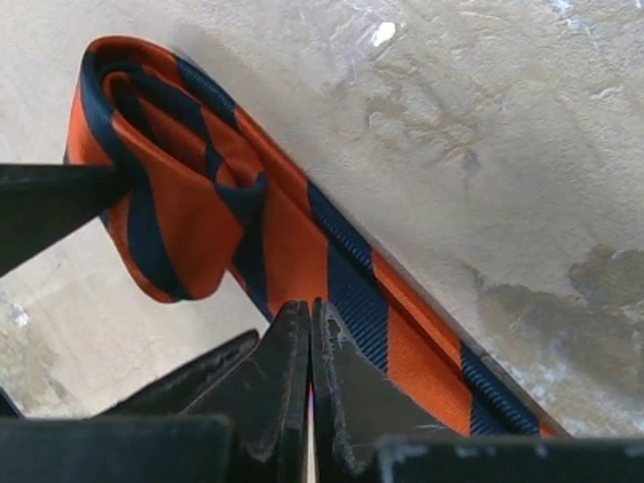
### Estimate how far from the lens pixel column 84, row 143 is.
I'd estimate 17.8 cm.

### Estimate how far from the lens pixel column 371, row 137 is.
I'd estimate 16.9 cm.

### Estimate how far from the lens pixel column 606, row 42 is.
I'd estimate 12.8 cm.

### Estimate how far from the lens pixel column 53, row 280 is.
I'd estimate 29.8 cm.

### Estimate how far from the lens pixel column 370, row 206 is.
I'd estimate 17.5 cm.

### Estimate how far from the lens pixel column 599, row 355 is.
I'd estimate 14.9 cm.

